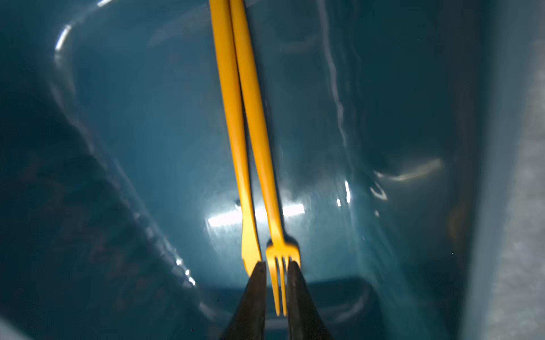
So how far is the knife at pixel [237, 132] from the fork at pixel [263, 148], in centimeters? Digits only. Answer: 1.4
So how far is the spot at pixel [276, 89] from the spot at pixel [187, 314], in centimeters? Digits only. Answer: 16.8
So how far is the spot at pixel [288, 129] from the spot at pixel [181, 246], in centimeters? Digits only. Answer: 11.5
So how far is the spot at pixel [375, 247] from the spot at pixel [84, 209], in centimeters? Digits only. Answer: 16.2
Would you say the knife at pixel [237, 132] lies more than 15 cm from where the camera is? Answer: No.
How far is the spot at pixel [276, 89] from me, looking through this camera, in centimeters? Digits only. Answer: 8.9
